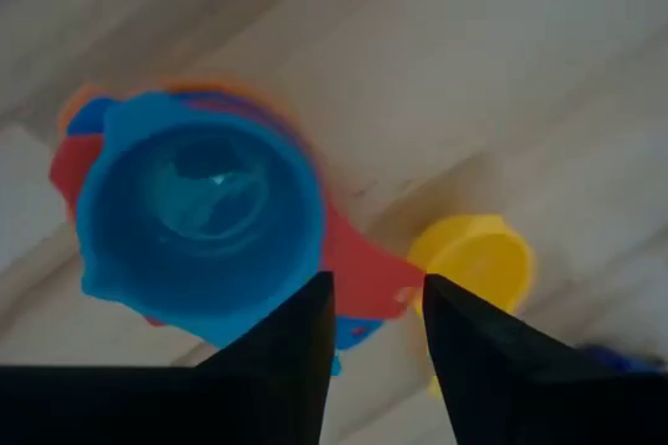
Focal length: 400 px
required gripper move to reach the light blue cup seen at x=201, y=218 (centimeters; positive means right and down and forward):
[-7.3, -0.1, +6.2]
